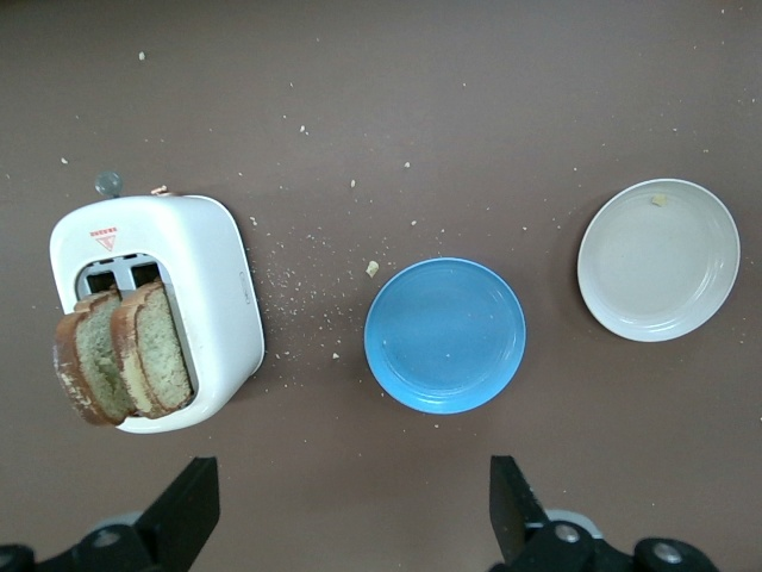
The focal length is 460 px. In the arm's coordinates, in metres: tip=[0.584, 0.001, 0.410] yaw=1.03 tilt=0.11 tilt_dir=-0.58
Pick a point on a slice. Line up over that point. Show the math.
Slice: pixel (83, 350)
Where the gripper would land: (378, 273)
Error right in the picture ≈ -0.231 m
Error up in the picture ≈ -0.022 m
Picture right, in the arm's axes = (cos(yaw), sin(yaw)) = (cos(1.03), sin(1.03)) = (0.515, 0.857)
Picture up, in the arm's axes = (-sin(yaw), cos(yaw)) = (-0.857, 0.515)
Move = error right * picture right + error up * picture up = -0.231 * (0.515, 0.857) + (-0.022) * (-0.857, 0.515) = (-0.100, -0.209) m
New position = tip + move = (0.584, 0.001) + (-0.100, -0.209) = (0.484, -0.208) m
Length of the move = sqrt((-0.100)^2 + (-0.209)^2) = 0.232 m
Lined up before the move (within 0.02 m)? 0.232 >= 0.02, so no
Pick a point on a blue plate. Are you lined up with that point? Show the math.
Blue plate: pixel (445, 328)
Where the gripper would land: (378, 273)
Error right in the picture ≈ 0.084 m
Error up in the picture ≈ -0.070 m
Picture right, in the arm's axes = (cos(yaw), sin(yaw)) = (cos(1.03), sin(1.03)) = (0.515, 0.857)
Picture up, in the arm's axes = (-sin(yaw), cos(yaw)) = (-0.857, 0.515)
Move = error right * picture right + error up * picture up = 0.084 * (0.515, 0.857) + (-0.070) * (-0.857, 0.515) = (0.103, 0.036) m
New position = tip + move = (0.584, 0.001) + (0.103, 0.036) = (0.687, 0.037) m
Length of the move = sqrt(0.103^2 + 0.036^2) = 0.109 m
Lined up (within 0.02 m)? 0.109 >= 0.02, so no
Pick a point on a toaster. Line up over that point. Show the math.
Toaster: pixel (127, 241)
Where the gripper would land: (378, 273)
Error right in the picture ≈ -0.218 m
Error up in the picture ≈ 0.059 m
Picture right, in the arm's axes = (cos(yaw), sin(yaw)) = (cos(1.03), sin(1.03)) = (0.515, 0.857)
Picture up, in the arm's axes = (-sin(yaw), cos(yaw)) = (-0.857, 0.515)
Move = error right * picture right + error up * picture up = -0.218 * (0.515, 0.857) + 0.059 * (-0.857, 0.515) = (-0.163, -0.156) m
New position = tip + move = (0.584, 0.001) + (-0.163, -0.156) = (0.421, -0.155) m
Length of the move = sqrt((-0.163)^2 + (-0.156)^2) = 0.226 m
Lined up before the move (within 0.02 m)? 0.226 >= 0.02, so no
